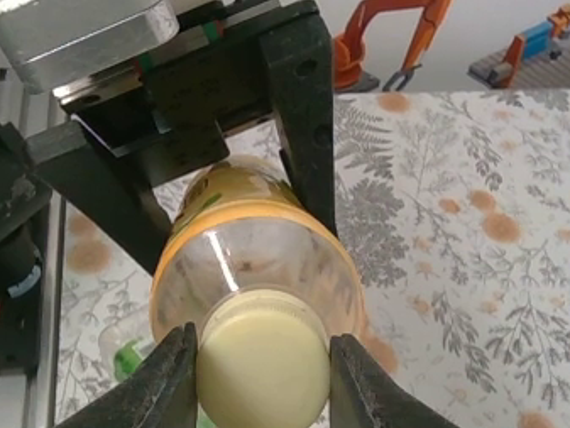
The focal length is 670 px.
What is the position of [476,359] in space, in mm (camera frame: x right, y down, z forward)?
(163, 125, 564)

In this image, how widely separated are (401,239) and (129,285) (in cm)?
26.5

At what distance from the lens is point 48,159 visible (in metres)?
0.209

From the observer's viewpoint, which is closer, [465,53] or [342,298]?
[342,298]

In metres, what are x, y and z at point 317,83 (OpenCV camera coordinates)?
(0.011, -0.043, 0.223)

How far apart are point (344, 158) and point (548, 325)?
273 millimetres

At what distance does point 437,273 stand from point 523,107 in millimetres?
315

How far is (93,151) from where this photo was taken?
0.214 m

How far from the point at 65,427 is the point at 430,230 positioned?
1.983 ft

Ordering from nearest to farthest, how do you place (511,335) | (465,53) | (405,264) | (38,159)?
(38,159) < (511,335) < (405,264) < (465,53)

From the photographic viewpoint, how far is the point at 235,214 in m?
0.181

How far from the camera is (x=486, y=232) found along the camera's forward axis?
2.208 feet

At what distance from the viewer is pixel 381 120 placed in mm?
785

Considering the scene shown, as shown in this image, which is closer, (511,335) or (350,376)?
(350,376)

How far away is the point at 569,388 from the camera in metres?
0.553

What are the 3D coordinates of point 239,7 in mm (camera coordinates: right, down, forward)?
(-15, -67, 221)

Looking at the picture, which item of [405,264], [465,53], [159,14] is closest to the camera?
[159,14]

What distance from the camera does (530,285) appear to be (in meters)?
0.629

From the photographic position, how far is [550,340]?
1.922 ft

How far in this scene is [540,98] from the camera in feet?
2.793

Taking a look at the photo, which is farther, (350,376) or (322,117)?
(322,117)

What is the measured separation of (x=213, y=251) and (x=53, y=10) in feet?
0.229

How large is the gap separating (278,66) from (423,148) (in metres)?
0.569
